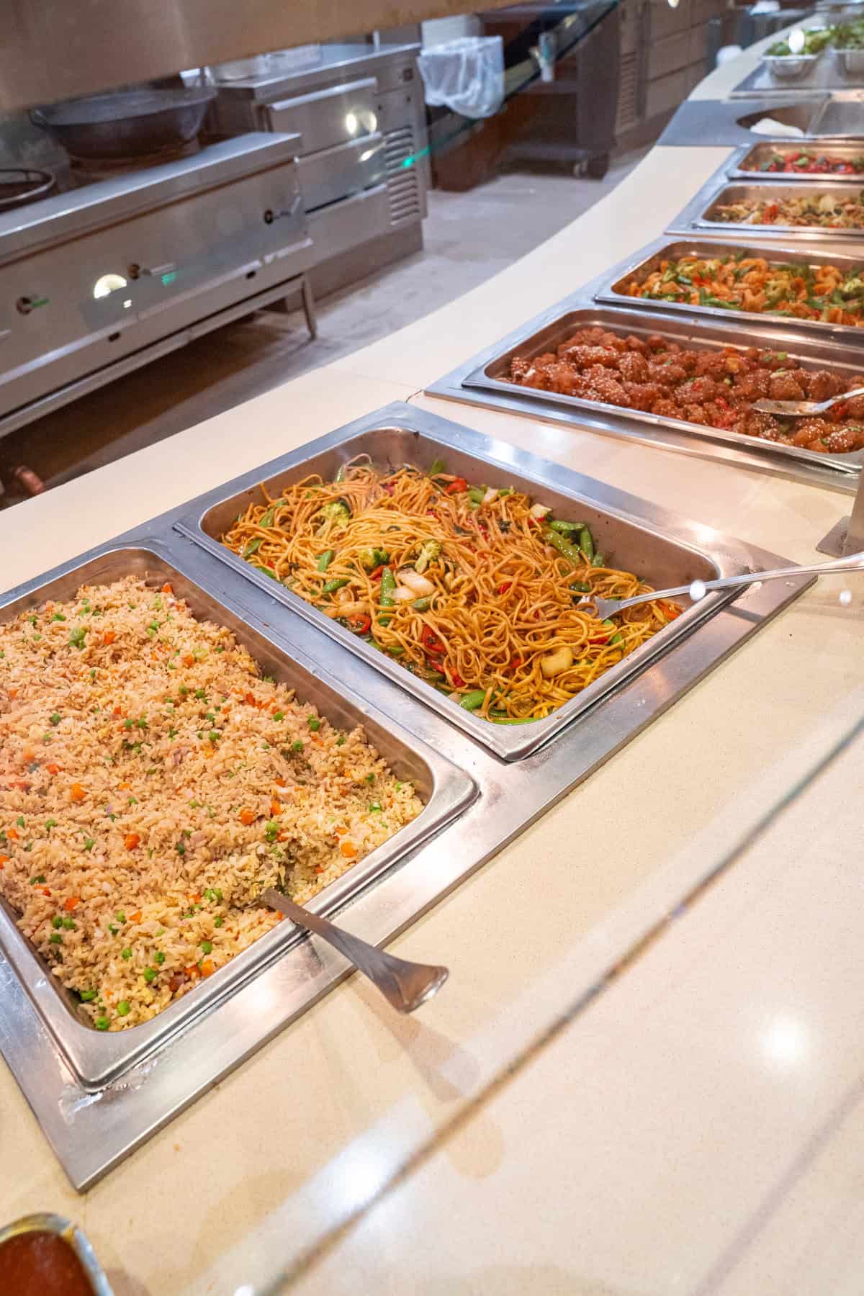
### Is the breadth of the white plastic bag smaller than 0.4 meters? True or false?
true

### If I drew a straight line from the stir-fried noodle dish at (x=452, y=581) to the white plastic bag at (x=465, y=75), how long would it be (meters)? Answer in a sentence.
The distance separating the stir-fried noodle dish at (x=452, y=581) and the white plastic bag at (x=465, y=75) is roughly 3.69 meters.

